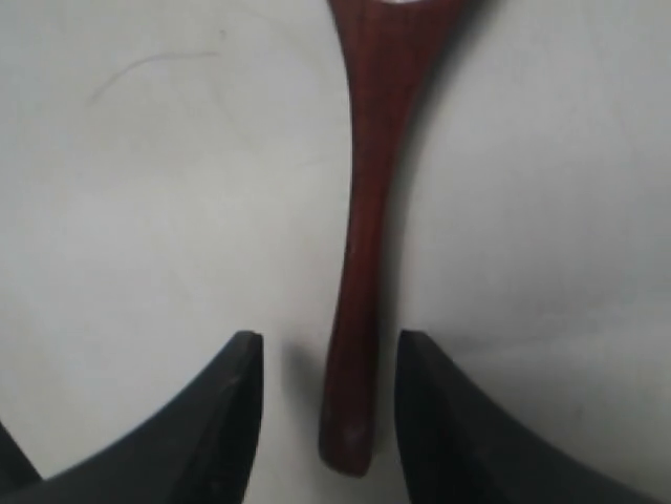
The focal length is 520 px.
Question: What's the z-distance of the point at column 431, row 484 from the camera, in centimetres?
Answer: approx. 8.8 centimetres

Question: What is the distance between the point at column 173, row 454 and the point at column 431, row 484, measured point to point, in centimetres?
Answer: approx. 4.4 centimetres

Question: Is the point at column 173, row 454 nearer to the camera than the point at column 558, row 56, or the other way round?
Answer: the point at column 173, row 454

